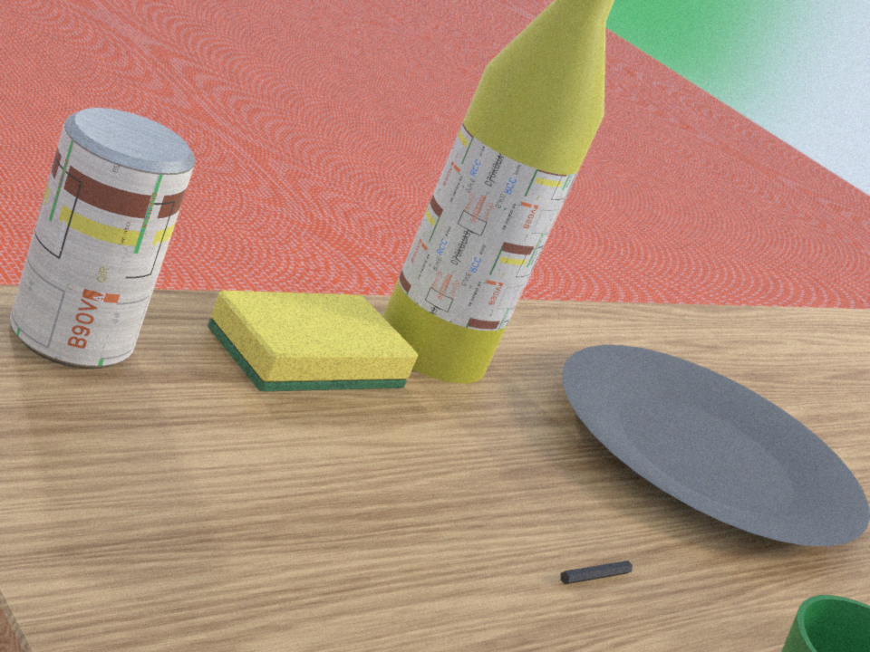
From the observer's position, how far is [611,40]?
648.4 cm

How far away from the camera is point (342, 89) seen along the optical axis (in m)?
4.08

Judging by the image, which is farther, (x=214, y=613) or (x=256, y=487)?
(x=256, y=487)

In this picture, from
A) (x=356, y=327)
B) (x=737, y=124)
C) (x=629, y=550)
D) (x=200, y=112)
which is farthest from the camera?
(x=737, y=124)

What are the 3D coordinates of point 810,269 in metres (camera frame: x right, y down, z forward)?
(1.214, -0.183, 4.302)

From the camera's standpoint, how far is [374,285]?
289.5 centimetres

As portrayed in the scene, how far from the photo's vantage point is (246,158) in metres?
3.27

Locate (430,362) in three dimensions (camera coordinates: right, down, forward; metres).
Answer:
(-0.003, 0.023, 0.829)

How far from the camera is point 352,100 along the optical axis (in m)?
4.01

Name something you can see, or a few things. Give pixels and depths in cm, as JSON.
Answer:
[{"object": "sponge", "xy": [310, 341], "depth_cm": 75.7}]

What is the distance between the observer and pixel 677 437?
0.88 meters

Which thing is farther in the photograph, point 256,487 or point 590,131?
point 590,131

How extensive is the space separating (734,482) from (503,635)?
283mm

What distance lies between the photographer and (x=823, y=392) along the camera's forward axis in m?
1.07

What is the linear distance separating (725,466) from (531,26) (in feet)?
1.03

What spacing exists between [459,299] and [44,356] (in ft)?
0.83

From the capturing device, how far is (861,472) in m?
0.96

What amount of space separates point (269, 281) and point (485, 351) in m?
1.92
